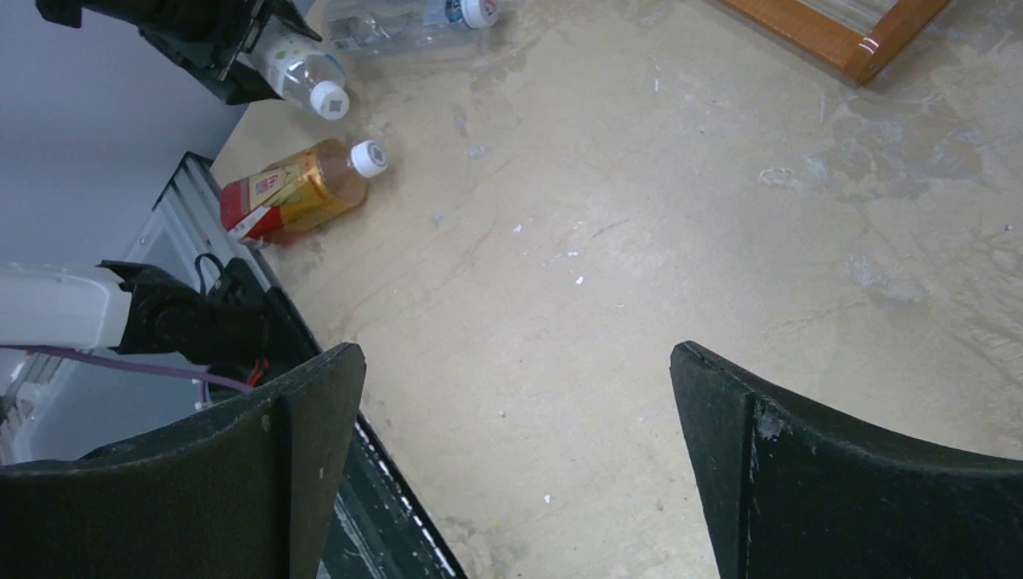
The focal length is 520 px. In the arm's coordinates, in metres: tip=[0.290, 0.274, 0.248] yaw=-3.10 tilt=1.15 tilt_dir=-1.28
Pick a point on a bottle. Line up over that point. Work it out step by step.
Bottle: pixel (303, 72)
Going straight down, the gripper lands at: (684, 378)
Gap right in the image: about -0.297 m
Gap up in the image: about 0.272 m
Image right, in the arm's axes = (cos(yaw), sin(yaw)) = (cos(-3.10), sin(-3.10)) = (-0.999, -0.042)
Image up, in the arm's axes = (-sin(yaw), cos(yaw)) = (0.042, -0.999)
Move = gap right * image right + gap up * image up = -0.297 * (-0.999, -0.042) + 0.272 * (0.042, -0.999) = (0.308, -0.259) m
Target = tip + move = (0.290, 0.274) + (0.308, -0.259) = (0.598, 0.015) m
Length of the move = sqrt(0.308^2 + (-0.259)^2) = 0.402 m
Lined up before the move (within 0.02 m)? 0.402 >= 0.02, so no
